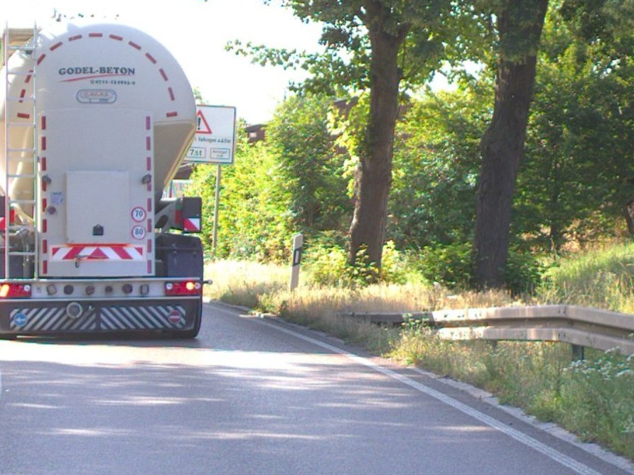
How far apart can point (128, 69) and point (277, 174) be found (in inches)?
1096

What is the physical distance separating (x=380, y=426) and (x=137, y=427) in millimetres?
1759

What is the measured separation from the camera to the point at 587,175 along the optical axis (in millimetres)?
49084

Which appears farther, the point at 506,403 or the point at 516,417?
the point at 506,403

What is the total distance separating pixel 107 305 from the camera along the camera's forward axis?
2811cm

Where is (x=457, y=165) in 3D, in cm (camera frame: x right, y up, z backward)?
(283, 144, -4910)

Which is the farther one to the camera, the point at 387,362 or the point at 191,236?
the point at 191,236

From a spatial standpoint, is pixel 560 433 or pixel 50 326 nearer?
pixel 560 433

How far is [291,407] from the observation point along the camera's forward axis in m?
19.3

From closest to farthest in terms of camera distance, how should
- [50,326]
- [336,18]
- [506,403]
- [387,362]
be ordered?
[506,403] → [387,362] → [50,326] → [336,18]

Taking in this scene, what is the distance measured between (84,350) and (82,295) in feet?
5.58

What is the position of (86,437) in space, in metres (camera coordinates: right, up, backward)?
(-1.58, -1.36, -16.71)

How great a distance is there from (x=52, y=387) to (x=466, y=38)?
1707 cm

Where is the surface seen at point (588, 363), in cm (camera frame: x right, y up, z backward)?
(231, -106, -2072)

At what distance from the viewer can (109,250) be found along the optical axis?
2794 cm

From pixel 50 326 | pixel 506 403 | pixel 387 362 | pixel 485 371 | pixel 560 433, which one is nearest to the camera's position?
pixel 560 433

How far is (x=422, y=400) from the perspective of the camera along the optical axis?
2016 centimetres

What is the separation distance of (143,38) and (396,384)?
26.6 ft

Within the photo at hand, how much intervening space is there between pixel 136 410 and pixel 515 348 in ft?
17.6

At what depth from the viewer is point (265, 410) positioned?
61.8 feet

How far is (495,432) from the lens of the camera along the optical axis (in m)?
17.3

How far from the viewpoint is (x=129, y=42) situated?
28407mm

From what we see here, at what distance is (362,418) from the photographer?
18.3 m
